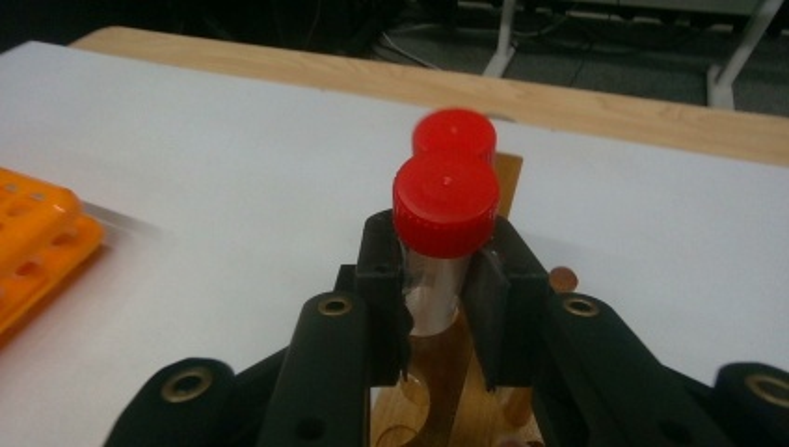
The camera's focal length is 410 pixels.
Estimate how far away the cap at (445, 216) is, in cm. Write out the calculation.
Physical span ≈ 1.8 cm
Edge pixels: (445, 153), (445, 257)
Span in the image = 257 - 153 = 104 px
Depth = focal length × physical span / span in the image = 410 × 1.8 / 104 = 7.1 cm
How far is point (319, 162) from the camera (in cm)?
29.8
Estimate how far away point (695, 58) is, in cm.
151.2
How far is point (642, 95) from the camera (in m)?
1.390
